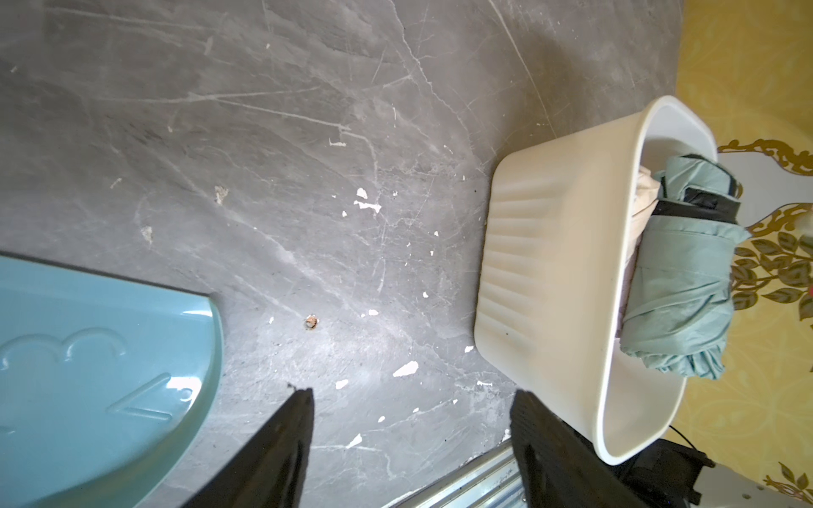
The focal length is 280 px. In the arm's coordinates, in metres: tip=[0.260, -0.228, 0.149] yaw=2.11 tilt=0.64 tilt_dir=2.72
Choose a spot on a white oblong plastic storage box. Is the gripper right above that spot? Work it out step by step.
White oblong plastic storage box: at (563, 186)
Where the gripper would land: (311, 297)
Offset right in the picture ≈ 0.170 m
Offset up in the picture ≈ 0.078 m
Picture right, in the arm's axes = (cos(yaw), sin(yaw)) = (cos(2.11), sin(2.11)) = (-0.513, 0.858)
Picture up, in the arm's axes = (-sin(yaw), cos(yaw)) = (-0.858, -0.513)
Move = offset right * picture right + offset up * picture up = 0.170 * (-0.513, 0.858) + 0.078 * (-0.858, -0.513) = (-0.154, 0.106) m
New position = tip + move = (0.260, -0.228) + (-0.154, 0.106) = (0.106, -0.122) m
Distance to move = sqrt((-0.154)^2 + 0.106^2) = 0.187 m
Lined up (within 0.02 m)? 0.187 >= 0.02, so no
